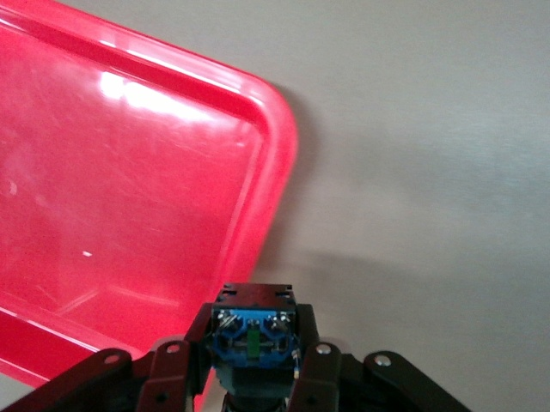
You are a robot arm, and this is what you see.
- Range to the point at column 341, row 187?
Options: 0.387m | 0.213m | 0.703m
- 0.213m
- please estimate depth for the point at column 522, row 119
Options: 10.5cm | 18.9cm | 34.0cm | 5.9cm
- 18.9cm
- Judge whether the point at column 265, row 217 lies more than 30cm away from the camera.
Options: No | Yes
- No
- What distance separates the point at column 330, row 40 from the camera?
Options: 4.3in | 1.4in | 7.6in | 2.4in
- 7.6in
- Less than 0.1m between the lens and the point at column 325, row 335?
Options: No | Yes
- No
